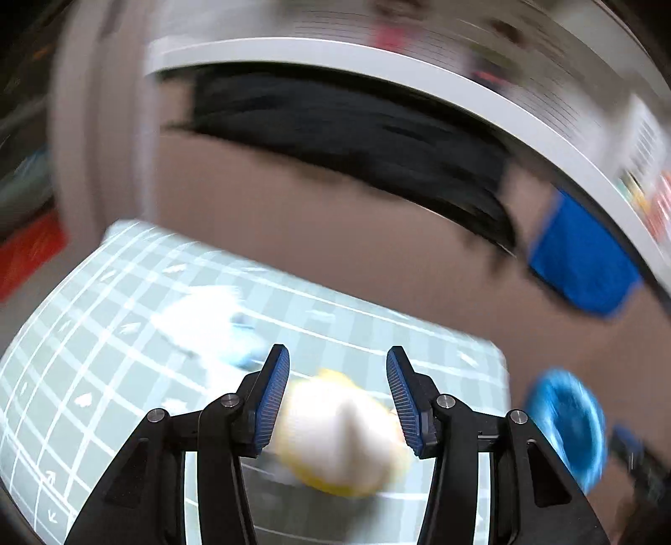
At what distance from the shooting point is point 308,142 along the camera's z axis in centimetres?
40.0

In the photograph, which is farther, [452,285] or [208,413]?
[452,285]

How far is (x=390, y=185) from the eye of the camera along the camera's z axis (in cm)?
41.1

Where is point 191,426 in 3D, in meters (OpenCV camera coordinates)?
(-0.048, 0.048, 0.066)

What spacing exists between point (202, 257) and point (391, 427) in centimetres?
30.1

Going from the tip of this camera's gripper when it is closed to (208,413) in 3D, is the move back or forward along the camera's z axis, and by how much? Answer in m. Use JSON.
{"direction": "back", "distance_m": 0.063}

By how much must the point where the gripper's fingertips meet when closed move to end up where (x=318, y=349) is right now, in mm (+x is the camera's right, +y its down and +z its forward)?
(-18, 33, 127)

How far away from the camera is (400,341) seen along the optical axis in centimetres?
28.9

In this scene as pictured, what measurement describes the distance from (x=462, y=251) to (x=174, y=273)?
463 mm

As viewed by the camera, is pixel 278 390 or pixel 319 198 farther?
pixel 319 198

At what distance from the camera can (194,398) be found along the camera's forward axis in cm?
18.4

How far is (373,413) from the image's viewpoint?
0.210 m

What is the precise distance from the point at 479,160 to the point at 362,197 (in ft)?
0.724

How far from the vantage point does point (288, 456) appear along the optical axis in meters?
0.149

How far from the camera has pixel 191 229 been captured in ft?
2.122

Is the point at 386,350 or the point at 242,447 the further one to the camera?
the point at 386,350

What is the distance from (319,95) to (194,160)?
365 millimetres

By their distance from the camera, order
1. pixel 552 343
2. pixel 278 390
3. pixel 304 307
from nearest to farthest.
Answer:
pixel 278 390
pixel 304 307
pixel 552 343

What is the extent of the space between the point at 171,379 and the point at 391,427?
0.668 ft

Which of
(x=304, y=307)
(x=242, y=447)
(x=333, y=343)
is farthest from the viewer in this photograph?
(x=304, y=307)

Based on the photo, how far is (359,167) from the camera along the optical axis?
40.2 cm

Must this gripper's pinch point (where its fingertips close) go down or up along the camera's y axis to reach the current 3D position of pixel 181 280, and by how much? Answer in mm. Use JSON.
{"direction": "up", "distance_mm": 38}

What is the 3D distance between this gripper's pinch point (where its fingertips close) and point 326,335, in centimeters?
14.3

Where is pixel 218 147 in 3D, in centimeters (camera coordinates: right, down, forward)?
(-26.6, -30.7, 48.0)

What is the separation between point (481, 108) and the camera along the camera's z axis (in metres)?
0.273

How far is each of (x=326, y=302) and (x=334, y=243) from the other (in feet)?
0.783

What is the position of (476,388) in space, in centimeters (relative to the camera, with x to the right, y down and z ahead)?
(16.8, 12.7, 25.9)
